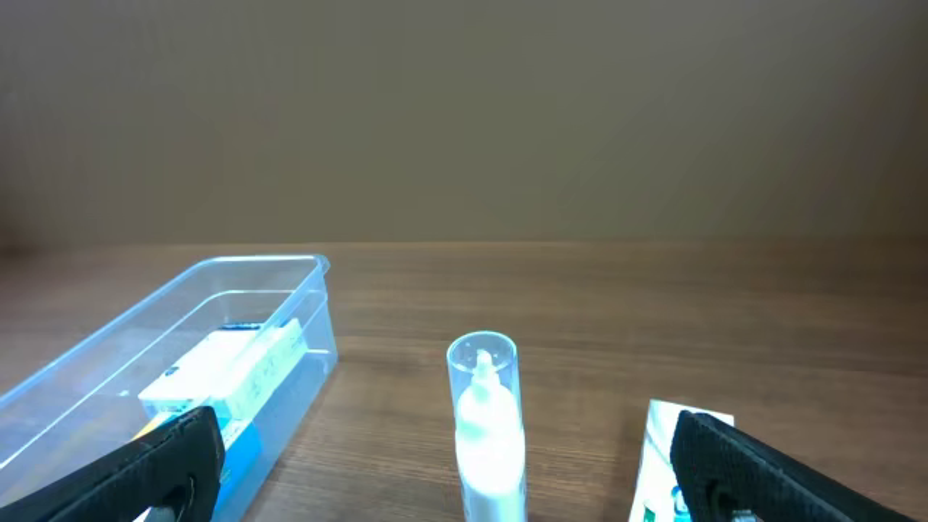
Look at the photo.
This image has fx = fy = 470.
how far sideways is the container at (73,413) from the tool tip
In inches, please.
10.0in to the left
Find: distance between gripper tips and the bottle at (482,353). In inches, please.
3.9in
What forward advance puts the fingertips level with the container at (73,413) (inches)?
6.3in
